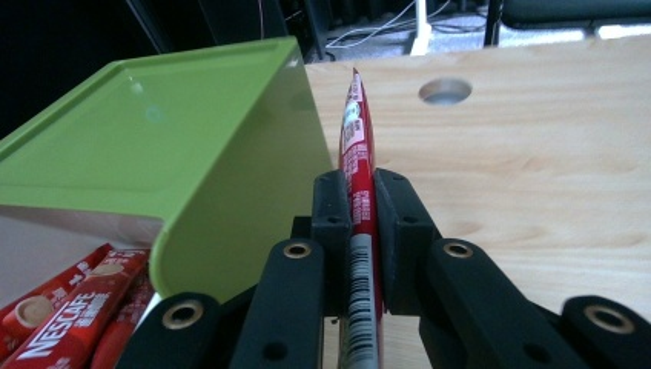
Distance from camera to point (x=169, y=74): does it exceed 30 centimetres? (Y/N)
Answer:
N
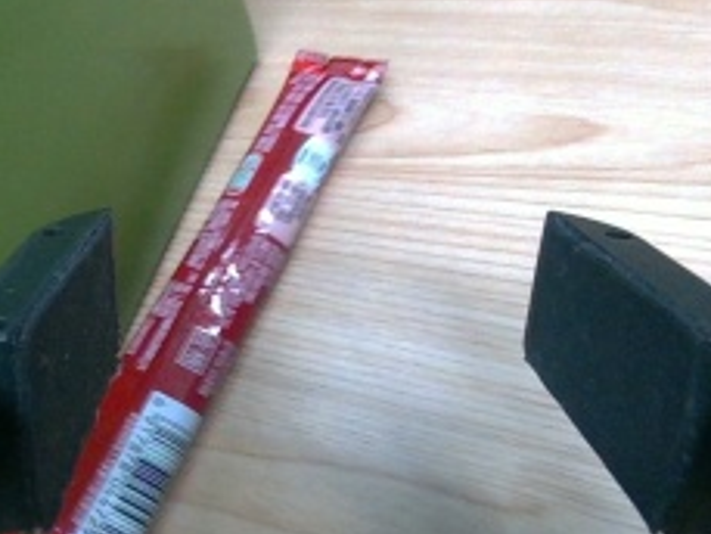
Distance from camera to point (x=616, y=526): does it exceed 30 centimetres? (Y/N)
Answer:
N
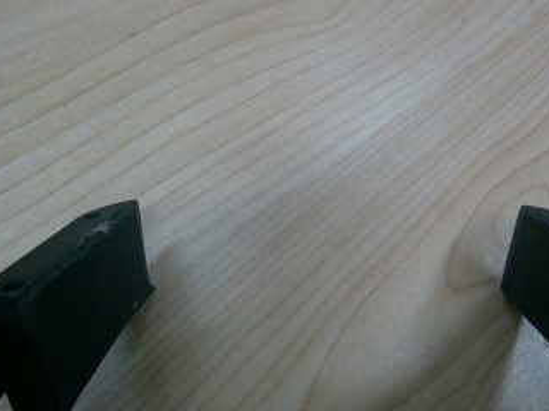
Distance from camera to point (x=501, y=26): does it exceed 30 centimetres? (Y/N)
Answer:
N
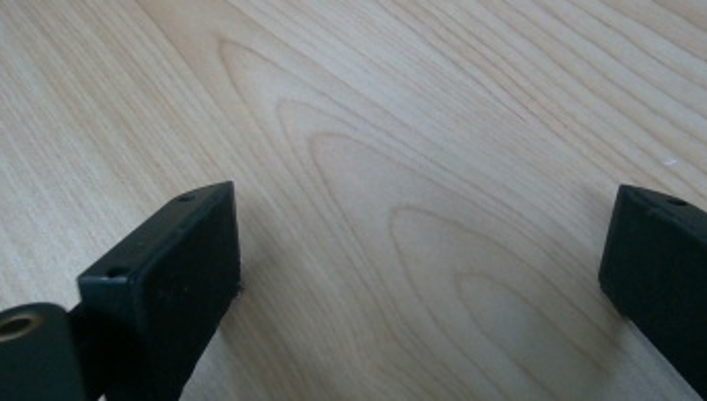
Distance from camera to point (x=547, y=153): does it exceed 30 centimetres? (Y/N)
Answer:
N
